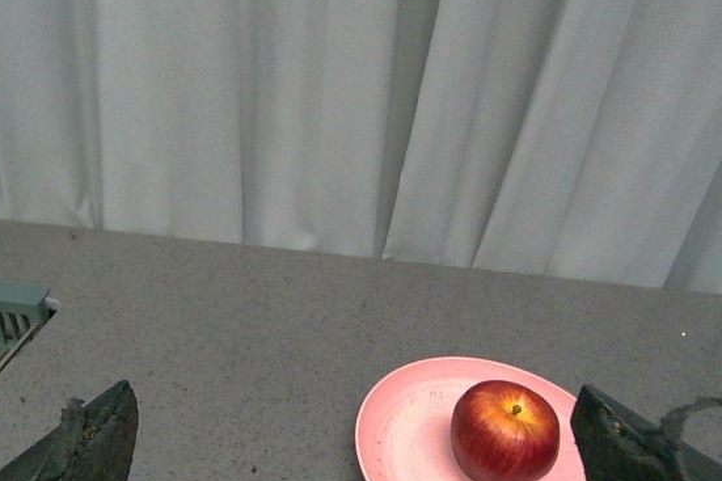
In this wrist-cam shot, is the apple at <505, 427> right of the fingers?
yes
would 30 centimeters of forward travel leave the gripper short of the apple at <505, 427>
no
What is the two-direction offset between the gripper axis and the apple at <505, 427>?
right 13.9 centimeters, down 20.1 centimeters
